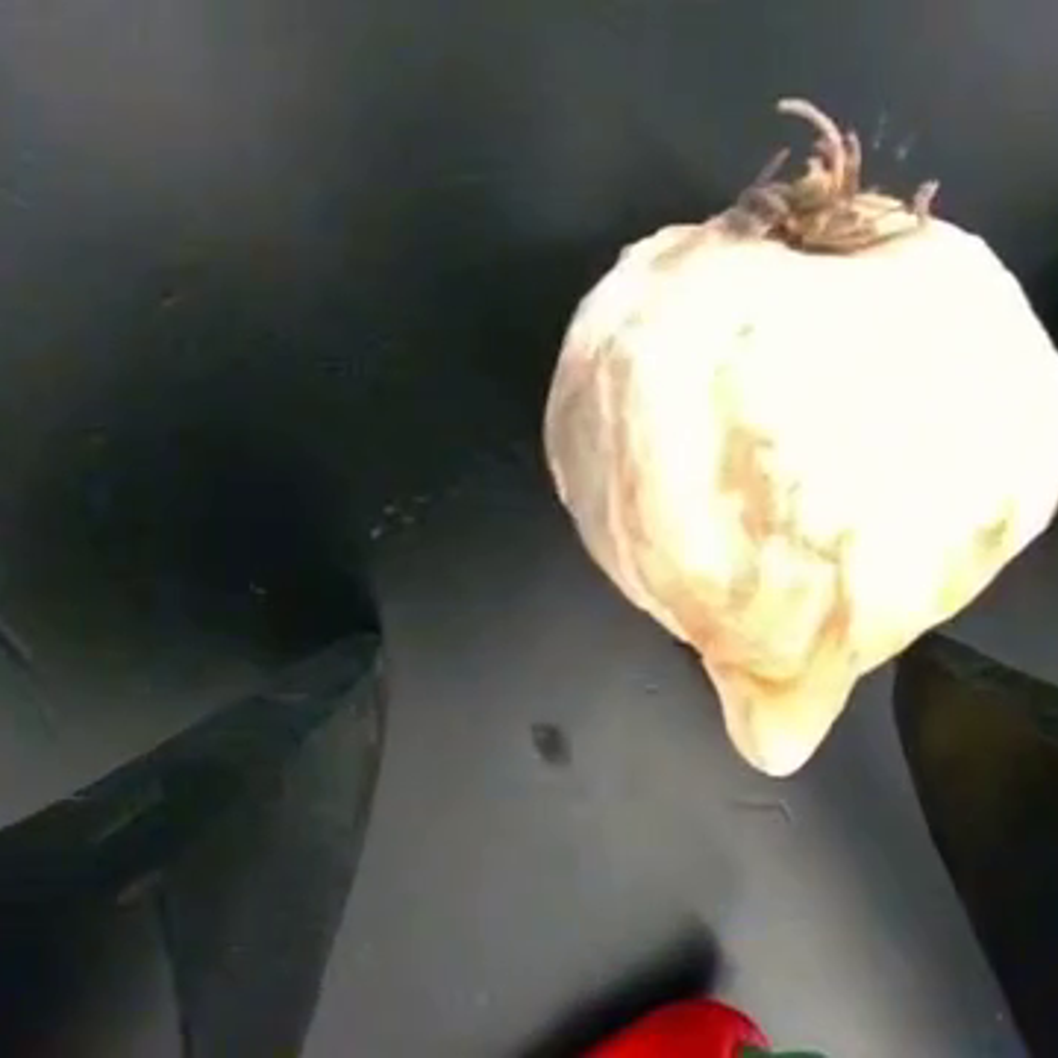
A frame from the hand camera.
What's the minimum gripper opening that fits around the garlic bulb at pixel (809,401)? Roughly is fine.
0.04m
